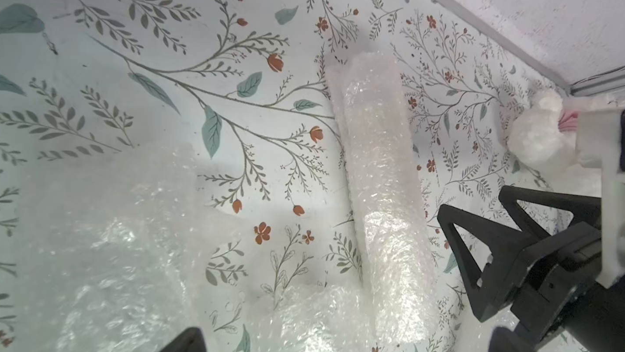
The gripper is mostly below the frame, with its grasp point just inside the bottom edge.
Where is the bubble wrap at pixel 364,84 vertically relative to where my hand is pointing, in the wrist camera image? Use inches. Format: JSON Positive means down.
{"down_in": -1.2}
Give me the side offset to the bubble wrap at pixel 364,84, measured from the fingertips. Use inches. Format: JSON Positive means left.
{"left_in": -0.5}
The bubble wrap at pixel 364,84 — how far ahead of the fingertips along the approach axis? Use inches. Format: JSON
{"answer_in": 9.9}
